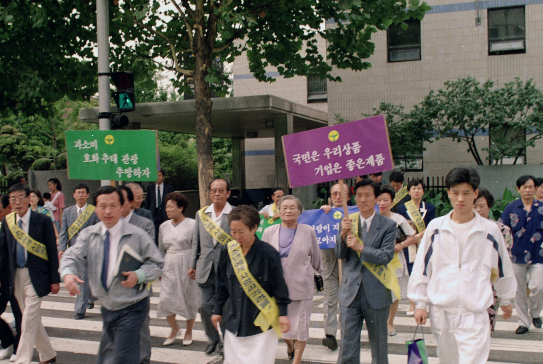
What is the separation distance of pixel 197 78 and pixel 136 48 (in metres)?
2.78

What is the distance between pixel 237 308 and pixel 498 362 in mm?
3166

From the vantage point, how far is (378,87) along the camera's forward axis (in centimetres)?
2066

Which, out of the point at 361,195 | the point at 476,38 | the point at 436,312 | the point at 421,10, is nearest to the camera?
the point at 436,312

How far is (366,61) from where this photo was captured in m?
19.8

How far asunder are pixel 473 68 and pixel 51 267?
54.7 ft

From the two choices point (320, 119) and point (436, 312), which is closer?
point (436, 312)

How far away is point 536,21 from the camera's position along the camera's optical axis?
64.9 feet

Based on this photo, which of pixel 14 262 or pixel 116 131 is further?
pixel 116 131

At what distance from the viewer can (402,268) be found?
8043 millimetres

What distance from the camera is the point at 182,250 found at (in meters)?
7.46

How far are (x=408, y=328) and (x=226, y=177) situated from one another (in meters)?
24.1

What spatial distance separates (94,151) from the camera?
8.68 metres

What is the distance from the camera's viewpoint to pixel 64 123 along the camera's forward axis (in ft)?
107

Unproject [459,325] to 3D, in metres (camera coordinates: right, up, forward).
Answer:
(1.29, -0.99, 4.47)

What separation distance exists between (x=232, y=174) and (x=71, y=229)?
1865 centimetres

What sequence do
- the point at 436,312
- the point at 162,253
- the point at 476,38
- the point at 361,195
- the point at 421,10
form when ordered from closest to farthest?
the point at 436,312
the point at 361,195
the point at 162,253
the point at 421,10
the point at 476,38

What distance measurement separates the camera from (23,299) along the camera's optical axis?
6430 mm

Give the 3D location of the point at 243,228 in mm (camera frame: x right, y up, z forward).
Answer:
(-211, -357, 4899)

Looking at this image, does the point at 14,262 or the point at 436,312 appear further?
the point at 14,262

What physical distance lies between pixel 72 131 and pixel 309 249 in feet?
13.5

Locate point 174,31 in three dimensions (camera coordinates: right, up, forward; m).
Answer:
(-2.23, 3.44, 14.88)

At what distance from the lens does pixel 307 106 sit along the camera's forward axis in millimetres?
21181
